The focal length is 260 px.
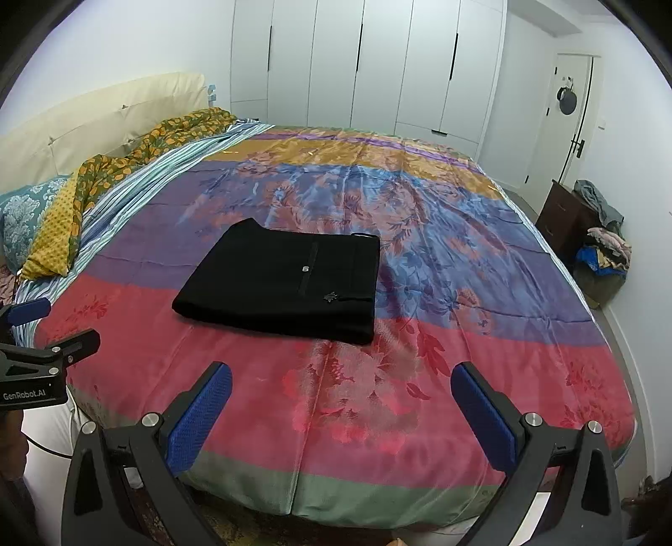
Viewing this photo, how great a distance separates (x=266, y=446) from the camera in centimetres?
23.8

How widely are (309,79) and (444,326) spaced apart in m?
2.29

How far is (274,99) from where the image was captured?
5.942ft

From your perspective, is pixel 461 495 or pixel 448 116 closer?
pixel 461 495

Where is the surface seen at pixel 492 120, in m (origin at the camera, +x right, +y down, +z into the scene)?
(1.509, -1.706, 1.859)

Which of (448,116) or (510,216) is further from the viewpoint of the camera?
(448,116)

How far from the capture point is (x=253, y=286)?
1.256 feet

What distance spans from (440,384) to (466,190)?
0.81m

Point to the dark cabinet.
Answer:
(563,218)

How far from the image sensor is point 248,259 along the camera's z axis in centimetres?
43.4

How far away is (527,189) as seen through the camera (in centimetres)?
227.7

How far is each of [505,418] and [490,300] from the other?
44.8cm

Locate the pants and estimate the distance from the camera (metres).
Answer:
(285,281), 0.391 metres

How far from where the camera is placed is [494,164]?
2.20m

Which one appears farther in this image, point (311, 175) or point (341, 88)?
point (341, 88)

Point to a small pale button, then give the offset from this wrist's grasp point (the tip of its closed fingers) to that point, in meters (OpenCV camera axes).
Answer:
[306, 269], offset (-0.058, -0.071, 0.280)

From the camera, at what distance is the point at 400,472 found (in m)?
0.23

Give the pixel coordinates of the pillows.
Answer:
[25, 226]

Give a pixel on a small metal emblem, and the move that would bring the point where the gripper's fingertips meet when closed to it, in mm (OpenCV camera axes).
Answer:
(330,297), offset (-17, -28, 236)

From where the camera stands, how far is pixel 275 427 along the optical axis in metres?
0.26

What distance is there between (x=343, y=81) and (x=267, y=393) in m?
2.33

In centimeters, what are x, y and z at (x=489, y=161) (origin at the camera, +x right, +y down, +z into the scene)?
(156.3, -137.1, 219.6)
